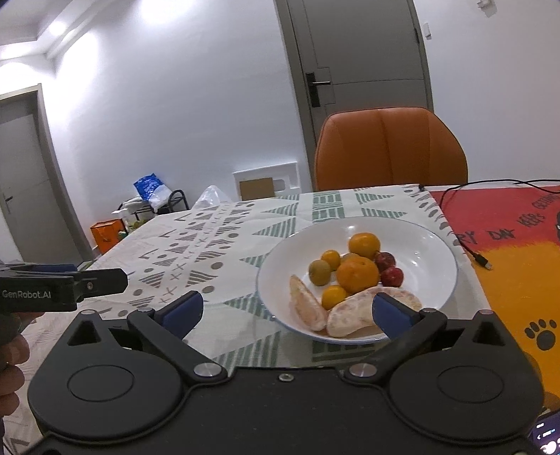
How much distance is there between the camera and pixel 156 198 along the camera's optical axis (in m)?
1.853

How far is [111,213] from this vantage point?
6.633 ft

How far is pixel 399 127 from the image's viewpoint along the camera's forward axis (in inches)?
28.42

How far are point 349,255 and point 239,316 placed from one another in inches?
5.49

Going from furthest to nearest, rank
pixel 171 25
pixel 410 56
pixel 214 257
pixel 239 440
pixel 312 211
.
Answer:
1. pixel 171 25
2. pixel 410 56
3. pixel 312 211
4. pixel 214 257
5. pixel 239 440

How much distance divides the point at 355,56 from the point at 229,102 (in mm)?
885

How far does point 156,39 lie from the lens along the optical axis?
4.815 feet

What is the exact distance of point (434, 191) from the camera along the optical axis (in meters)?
0.464

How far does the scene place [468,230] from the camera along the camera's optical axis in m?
0.329

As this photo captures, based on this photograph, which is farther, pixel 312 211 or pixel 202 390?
pixel 312 211

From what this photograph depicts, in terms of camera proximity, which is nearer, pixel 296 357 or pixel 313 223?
pixel 296 357

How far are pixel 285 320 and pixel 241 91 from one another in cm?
171.5

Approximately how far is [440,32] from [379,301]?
5.168ft

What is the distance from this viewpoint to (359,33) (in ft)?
4.201

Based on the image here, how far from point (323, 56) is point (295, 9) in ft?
1.293

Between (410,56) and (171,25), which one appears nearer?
(410,56)

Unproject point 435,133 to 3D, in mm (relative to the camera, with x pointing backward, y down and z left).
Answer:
(-671, -289, -472)

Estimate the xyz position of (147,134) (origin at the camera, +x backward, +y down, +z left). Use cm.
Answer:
(-184.0, -74.5, 106.5)

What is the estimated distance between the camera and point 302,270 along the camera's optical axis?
1.022 feet

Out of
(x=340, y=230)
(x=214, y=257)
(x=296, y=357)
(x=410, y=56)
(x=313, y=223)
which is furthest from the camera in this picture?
(x=410, y=56)

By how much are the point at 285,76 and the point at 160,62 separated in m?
0.971

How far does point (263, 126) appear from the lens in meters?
1.681

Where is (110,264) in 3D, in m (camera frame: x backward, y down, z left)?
(-0.459, 0.074, 0.348)
